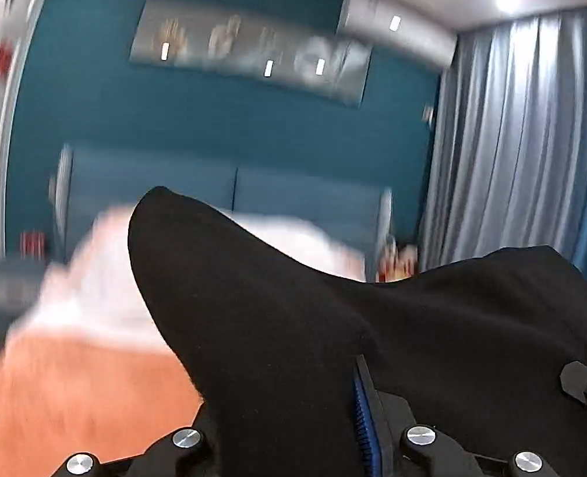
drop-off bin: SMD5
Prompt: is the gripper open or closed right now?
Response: looks closed on some fabric

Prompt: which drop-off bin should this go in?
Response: it should go in bin SMD5.

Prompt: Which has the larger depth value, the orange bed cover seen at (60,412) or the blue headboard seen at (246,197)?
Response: The blue headboard.

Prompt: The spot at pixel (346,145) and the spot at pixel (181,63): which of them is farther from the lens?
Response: The spot at pixel (346,145).

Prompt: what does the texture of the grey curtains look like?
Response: the grey curtains hang in vertical folds.

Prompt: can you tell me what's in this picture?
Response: a gripper is holding up a piece of black fabric in a bedroom with a blurry bed, a teal wall and grey curtains behind it.

